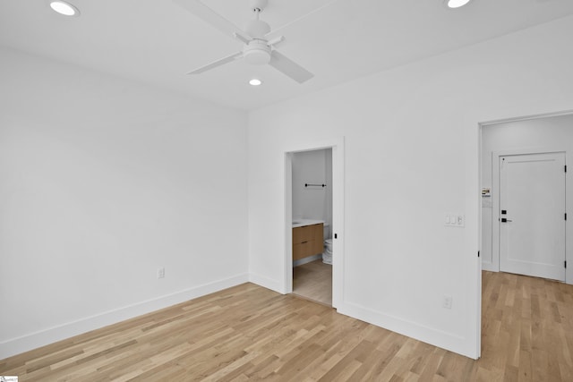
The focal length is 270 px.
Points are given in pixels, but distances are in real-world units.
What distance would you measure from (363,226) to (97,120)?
3.16 m

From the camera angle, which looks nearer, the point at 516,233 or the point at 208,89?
the point at 208,89

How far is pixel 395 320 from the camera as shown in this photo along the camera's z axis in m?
2.80

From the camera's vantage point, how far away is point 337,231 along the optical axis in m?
3.26

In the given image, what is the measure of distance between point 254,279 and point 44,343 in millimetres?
2511

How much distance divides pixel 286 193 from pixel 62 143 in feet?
8.55

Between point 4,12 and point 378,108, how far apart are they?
3.21m

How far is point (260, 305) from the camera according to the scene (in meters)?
3.47

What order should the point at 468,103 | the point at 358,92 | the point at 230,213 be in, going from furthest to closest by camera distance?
the point at 230,213 > the point at 358,92 > the point at 468,103

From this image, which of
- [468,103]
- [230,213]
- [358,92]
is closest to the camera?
[468,103]

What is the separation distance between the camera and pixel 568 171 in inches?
163

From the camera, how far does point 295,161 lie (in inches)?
228

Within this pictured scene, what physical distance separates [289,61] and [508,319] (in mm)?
3594

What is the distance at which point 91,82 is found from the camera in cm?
287

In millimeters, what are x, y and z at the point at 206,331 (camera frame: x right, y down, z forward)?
(-847, 1486, 2834)

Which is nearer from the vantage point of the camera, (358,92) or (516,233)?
(358,92)

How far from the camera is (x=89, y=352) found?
245 centimetres

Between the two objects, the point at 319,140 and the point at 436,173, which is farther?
the point at 319,140

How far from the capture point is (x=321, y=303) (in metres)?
3.49

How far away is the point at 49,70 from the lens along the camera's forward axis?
2.63 m

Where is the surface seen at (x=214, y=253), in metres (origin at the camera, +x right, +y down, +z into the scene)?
(-1.07, 0.93, 3.96)

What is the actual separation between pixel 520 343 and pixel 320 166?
4.24 meters

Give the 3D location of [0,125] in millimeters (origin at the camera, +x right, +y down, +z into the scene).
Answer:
(-2547, -582, 2387)
